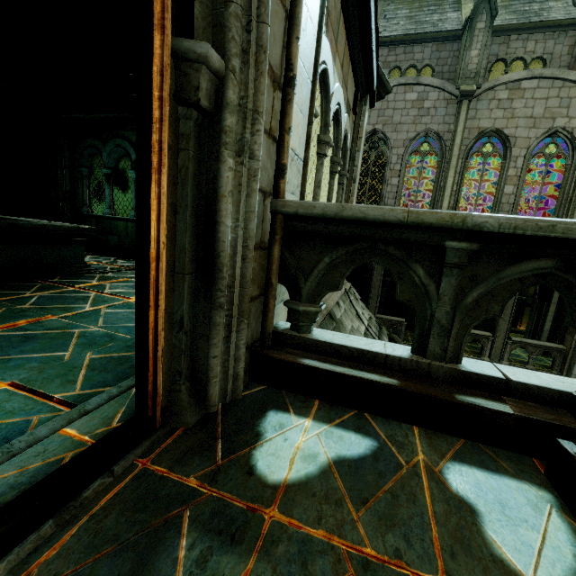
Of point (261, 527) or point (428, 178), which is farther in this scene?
point (428, 178)

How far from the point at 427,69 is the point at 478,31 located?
1015 centimetres

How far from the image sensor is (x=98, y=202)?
44.6 metres

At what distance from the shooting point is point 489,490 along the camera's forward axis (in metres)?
1.33

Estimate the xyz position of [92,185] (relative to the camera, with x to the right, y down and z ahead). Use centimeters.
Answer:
(-584, -305, 859)

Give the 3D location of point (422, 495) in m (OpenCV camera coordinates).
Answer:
(0.59, 0.91, 1.26)

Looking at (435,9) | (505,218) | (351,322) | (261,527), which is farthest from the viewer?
(435,9)

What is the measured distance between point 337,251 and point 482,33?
66.8 ft

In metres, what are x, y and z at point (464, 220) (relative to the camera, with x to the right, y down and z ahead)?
(0.99, -0.38, 1.62)

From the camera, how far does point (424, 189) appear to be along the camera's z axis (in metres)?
30.8

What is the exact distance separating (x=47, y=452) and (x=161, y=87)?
1648 mm

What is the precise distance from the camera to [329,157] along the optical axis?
4.47 meters

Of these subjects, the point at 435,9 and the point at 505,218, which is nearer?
the point at 505,218

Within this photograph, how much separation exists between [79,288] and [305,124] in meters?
4.41

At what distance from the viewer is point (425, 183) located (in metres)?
29.4

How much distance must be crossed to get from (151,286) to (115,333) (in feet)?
7.06

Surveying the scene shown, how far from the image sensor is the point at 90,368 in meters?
2.25

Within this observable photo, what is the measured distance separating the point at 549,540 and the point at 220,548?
4.11ft

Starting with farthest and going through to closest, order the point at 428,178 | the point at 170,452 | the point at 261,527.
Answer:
the point at 428,178, the point at 170,452, the point at 261,527

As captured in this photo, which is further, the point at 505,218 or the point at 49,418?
the point at 49,418

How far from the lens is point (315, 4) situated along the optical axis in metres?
2.07

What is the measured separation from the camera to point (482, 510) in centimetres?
121

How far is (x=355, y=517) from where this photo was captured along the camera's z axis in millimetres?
1125
